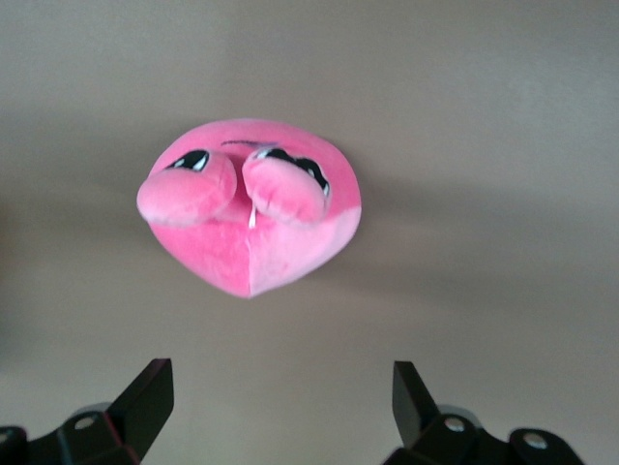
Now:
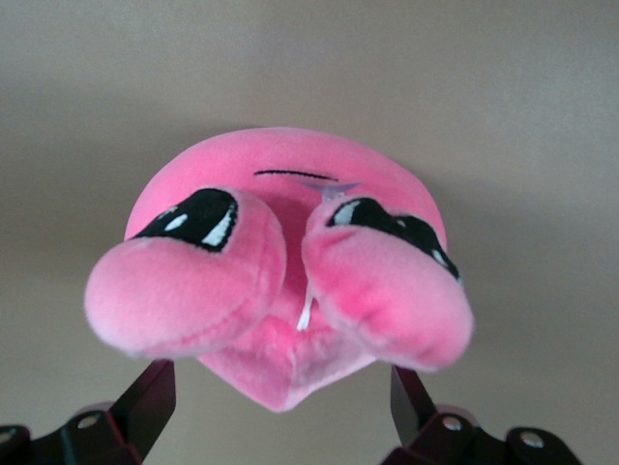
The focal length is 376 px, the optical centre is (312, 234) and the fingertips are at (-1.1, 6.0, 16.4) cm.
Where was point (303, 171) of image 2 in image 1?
[249, 141]
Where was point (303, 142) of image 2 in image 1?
[251, 125]
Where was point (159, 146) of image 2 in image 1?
[159, 141]
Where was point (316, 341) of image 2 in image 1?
[261, 234]
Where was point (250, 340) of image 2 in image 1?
[225, 240]
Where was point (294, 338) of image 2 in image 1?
[248, 233]
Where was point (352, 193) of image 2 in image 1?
[272, 146]
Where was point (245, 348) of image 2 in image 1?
[223, 248]
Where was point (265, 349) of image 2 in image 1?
[234, 246]
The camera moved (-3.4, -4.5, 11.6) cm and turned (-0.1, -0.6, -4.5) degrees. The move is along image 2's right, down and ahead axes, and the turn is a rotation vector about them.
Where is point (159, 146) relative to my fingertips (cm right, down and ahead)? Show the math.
In image 1: (159, 141)
Lens distortion: small
Without the rotation = (159, 141) rotated by (0.1, 0.6, 4.5) degrees = (171, 129)
Disparity in y = 129 - 146 = -17 px
Pixels from centre = 129 - 234 = -105 px
Depth = (focal length * move down - pixels from centre * move ahead) / disparity = (376 * (-4.5) - (-105) * 11.6) / (-17) = (-1692 - (-1218)) / (-17) = -474 / (-17) = 27.9 cm
Right of the camera = (x - centre x) * depth / focal length = (159 - 312) * 27.9 / 376 = -11.4 cm
Down from the camera = (y - centre y) * depth / focal length = (146 - 234) * 27.9 / 376 = -6.5 cm
Offset = (right, down, depth) - fingertips = (-11.4, -6.5, 27.9) - (-1.1, 6.0, 16.4) = (-10.3, -12.5, 11.5) cm
Between the fingers? no
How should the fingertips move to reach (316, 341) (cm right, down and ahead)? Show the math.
In image 1: (261, 234)
Lens distortion: small
Without the rotation = (261, 234) rotated by (0.1, 0.6, 4.5) degrees = (265, 230)
Disparity in y = 230 - 341 = -111 px
Pixels from centre = 230 - 234 = -4 px
Depth = (focal length * move down - pixels from centre * move ahead) / disparity = (376 * (-4.5) - (-4) * 11.6) / (-111) = (-1692 - (-46.4)) / (-111) = -1645.6 / (-111) = 14.8 cm
Right of the camera = (x - centre x) * depth / focal length = (316 - 312) * 14.8 / 376 = 0.2 cm
Down from the camera = (y - centre y) * depth / focal length = (341 - 234) * 14.8 / 376 = 4.2 cm
Offset = (right, down, depth) - fingertips = (0.2, 4.2, 14.8) - (-1.1, 6.0, 16.4) = (1.3, -1.8, -1.6) cm
Between the fingers? no
